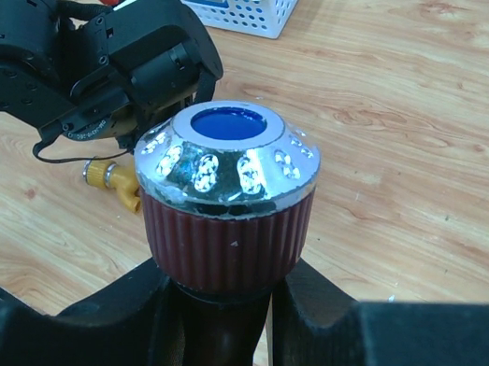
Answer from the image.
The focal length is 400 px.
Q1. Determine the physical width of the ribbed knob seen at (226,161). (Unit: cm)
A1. about 3.5 centimetres

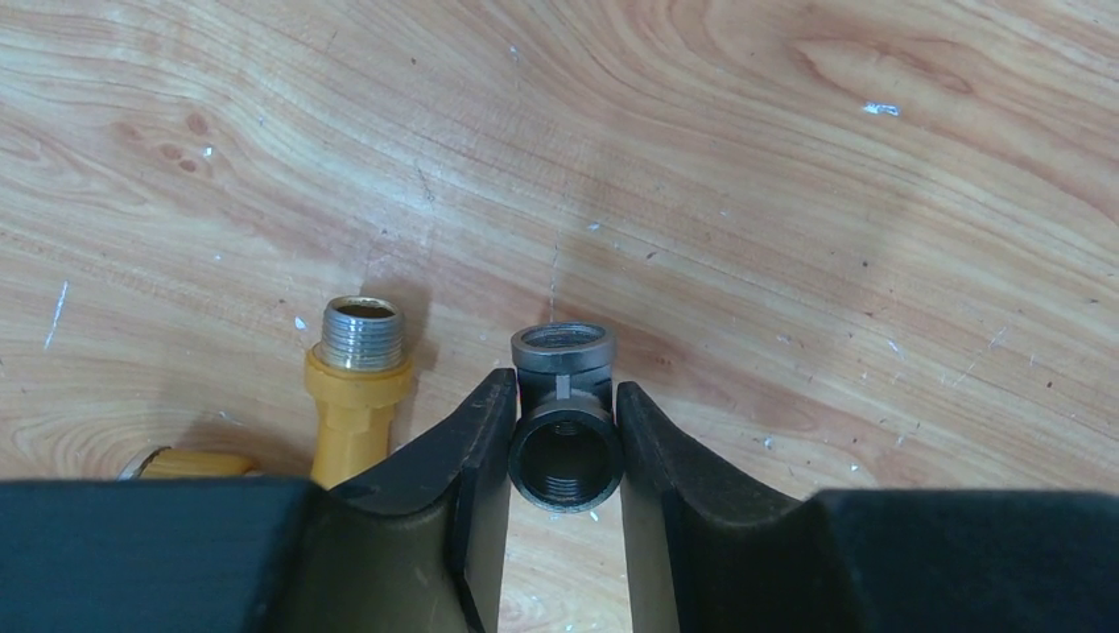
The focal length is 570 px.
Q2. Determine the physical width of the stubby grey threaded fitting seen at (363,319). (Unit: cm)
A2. about 2.0 centimetres

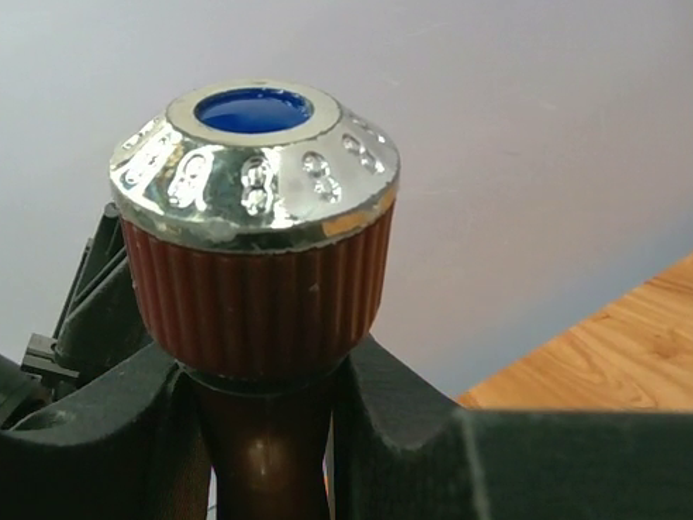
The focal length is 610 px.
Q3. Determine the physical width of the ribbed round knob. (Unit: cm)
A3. about 3.5 centimetres

